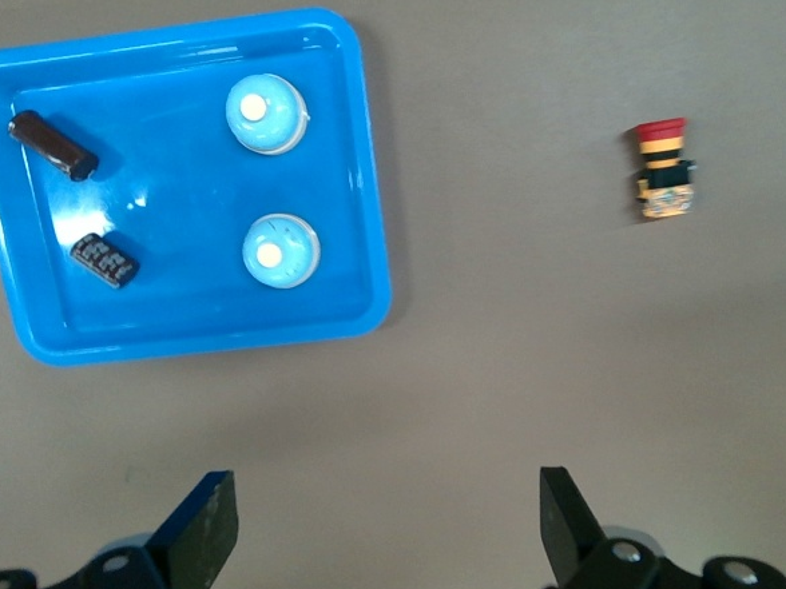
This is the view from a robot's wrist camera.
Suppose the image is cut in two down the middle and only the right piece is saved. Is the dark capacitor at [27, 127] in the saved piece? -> no
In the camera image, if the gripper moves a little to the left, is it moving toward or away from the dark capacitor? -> toward
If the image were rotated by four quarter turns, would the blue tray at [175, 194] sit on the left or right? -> left
